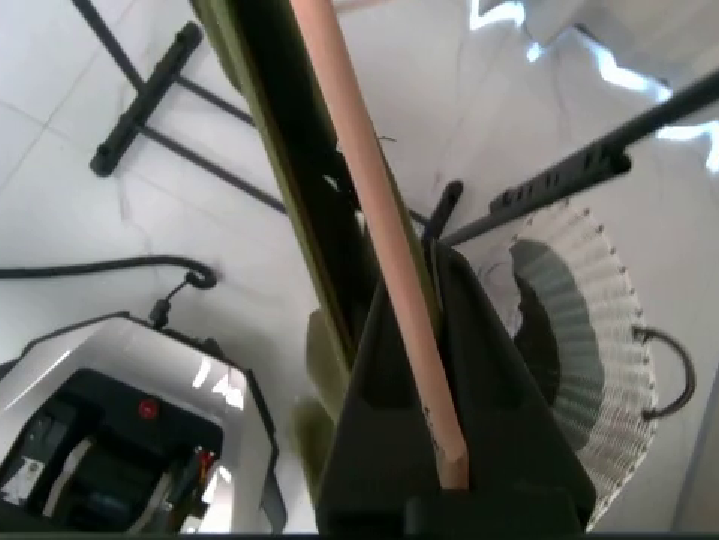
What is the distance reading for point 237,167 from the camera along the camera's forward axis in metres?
1.12

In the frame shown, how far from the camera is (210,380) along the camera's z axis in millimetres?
872

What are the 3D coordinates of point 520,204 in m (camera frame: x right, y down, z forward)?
(0.196, -0.080, 0.584)

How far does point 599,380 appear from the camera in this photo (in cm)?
87.8

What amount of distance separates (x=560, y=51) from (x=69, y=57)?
117.7 cm

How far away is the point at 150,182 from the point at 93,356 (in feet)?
1.38

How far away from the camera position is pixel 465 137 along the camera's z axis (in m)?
1.19

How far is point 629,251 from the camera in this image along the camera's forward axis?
1.23 meters

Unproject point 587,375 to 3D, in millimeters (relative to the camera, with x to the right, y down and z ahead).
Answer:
(438, 203, 913)

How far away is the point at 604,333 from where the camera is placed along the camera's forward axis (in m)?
0.83

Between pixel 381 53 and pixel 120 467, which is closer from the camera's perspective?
pixel 120 467

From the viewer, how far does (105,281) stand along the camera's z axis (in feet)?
3.45

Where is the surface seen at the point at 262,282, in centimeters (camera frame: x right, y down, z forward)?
(-21.7, 2.8, 110.6)

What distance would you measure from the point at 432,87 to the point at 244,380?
31.99 inches

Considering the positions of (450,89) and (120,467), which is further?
(450,89)

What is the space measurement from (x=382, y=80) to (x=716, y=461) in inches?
48.92

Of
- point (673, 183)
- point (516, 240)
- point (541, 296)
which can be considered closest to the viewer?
point (516, 240)

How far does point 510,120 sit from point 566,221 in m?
0.53

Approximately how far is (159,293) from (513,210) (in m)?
0.78

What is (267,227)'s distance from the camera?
112.2 centimetres

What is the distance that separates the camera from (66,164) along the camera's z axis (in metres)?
1.06

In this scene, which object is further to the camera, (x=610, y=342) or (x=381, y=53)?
(x=381, y=53)

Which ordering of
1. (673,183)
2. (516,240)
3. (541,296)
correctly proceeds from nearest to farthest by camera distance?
(516,240) → (541,296) → (673,183)
